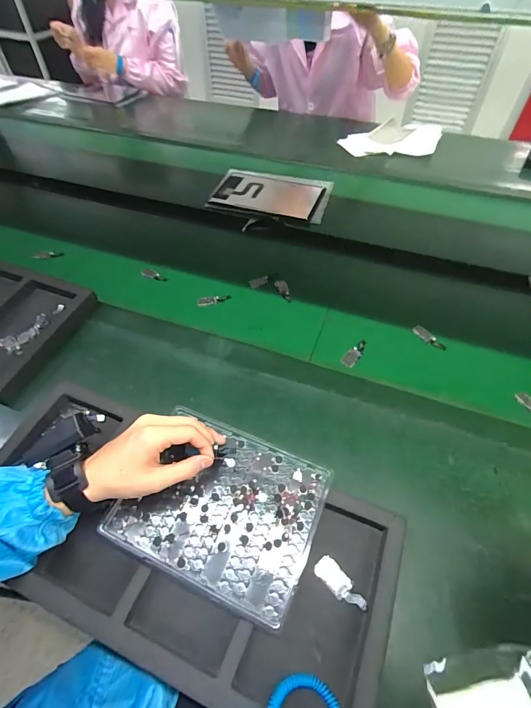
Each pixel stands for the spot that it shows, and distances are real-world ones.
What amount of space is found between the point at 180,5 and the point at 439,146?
96.7 cm

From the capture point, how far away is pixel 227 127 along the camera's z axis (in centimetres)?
125.5

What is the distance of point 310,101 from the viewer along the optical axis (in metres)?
1.276

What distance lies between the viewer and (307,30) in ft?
2.566

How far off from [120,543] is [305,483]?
21.1cm

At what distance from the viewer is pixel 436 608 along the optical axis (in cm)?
37.4

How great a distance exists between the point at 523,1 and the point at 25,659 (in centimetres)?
143.0

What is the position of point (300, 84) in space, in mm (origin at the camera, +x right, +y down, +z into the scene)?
(120, -928, 1245)

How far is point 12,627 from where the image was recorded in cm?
95.2

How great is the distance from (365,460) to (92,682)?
0.420m

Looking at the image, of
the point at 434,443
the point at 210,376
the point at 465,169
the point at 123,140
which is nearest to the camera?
the point at 434,443

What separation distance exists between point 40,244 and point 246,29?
67.2 centimetres

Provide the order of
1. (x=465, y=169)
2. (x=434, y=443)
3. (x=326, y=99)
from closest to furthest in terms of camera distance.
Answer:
(x=434, y=443)
(x=465, y=169)
(x=326, y=99)

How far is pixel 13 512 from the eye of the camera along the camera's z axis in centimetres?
34.6

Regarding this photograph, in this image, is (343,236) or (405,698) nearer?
(405,698)

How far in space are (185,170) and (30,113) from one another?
658 millimetres

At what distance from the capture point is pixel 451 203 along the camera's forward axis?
0.907 metres

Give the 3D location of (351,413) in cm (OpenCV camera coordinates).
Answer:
(12.2, 8.5, 51.7)

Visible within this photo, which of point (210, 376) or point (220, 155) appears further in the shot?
point (220, 155)

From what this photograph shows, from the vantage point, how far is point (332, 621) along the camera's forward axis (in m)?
0.363

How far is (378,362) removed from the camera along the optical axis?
22.65 inches

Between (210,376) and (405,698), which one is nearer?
(405,698)

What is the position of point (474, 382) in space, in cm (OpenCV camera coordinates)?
(32.0, 4.4, 55.3)
